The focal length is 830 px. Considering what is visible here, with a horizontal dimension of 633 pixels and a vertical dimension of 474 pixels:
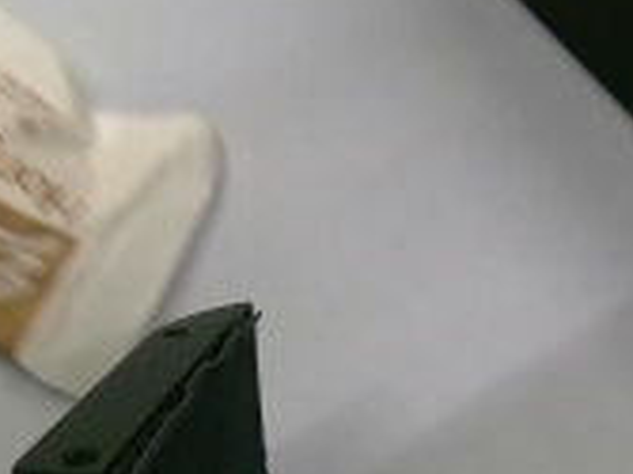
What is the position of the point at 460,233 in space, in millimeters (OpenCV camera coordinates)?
(24, -1, 137)

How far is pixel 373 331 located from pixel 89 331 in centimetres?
4.2

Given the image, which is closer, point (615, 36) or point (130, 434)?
point (130, 434)

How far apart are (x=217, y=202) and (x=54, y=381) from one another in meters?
0.037

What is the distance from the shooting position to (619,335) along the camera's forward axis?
12.7 centimetres

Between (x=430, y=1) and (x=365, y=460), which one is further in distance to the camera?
(x=430, y=1)

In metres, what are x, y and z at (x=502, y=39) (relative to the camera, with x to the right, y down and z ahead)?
(0.036, -0.038, 0.157)

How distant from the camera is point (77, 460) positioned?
0.226ft

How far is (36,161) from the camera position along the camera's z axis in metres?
0.146

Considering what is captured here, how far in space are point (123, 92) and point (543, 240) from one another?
76 mm

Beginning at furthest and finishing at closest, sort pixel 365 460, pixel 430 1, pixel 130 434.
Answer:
pixel 430 1 → pixel 365 460 → pixel 130 434

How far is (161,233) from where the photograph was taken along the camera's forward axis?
13.9 cm

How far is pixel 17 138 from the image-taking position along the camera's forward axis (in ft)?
0.485

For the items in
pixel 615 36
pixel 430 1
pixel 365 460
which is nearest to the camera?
pixel 365 460

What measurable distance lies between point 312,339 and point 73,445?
0.063 meters

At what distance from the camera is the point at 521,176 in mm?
142

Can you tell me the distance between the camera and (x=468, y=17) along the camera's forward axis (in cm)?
16.0

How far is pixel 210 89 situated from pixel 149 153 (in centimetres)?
1.6

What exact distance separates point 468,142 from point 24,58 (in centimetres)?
7.7

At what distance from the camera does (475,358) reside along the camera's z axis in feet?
0.415

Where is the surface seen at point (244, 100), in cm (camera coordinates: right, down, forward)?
(-1.1, -2.3, 15.1)

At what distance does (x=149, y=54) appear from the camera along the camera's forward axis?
15.6 cm

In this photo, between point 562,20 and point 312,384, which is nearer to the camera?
point 312,384
